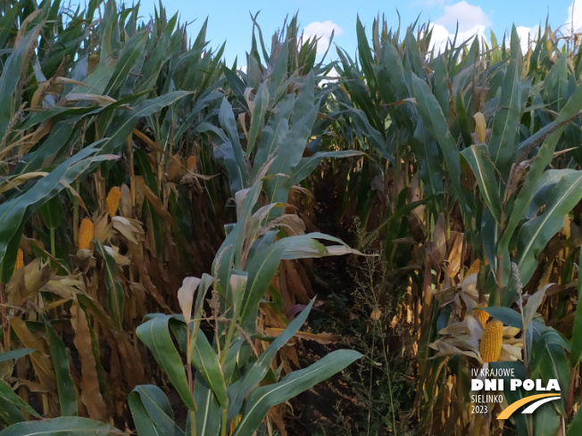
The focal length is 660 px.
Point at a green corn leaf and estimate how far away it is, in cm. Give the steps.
Pixel: (508, 112)
Edges: (501, 171), (513, 27)
Size in the image = sqrt((513 - 501)^2 + (171 - 27)^2) = 144 px
Actual size ≈ 44.2 cm
Distance from the camera = focal length * actual size / size in the image = 660 * 44.2 / 144 = 202.6 cm
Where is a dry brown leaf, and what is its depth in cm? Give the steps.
Pixel: (87, 366)
Edges: (75, 301), (98, 420)
Size in the image = sqrt((98 - 75)^2 + (420 - 301)^2) = 121 px
Actual size ≈ 40.7 cm
Distance from the camera = focal length * actual size / size in the image = 660 * 40.7 / 121 = 222.0 cm
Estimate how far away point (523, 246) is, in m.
1.969
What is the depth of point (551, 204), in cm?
193.7
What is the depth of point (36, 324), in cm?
209.6
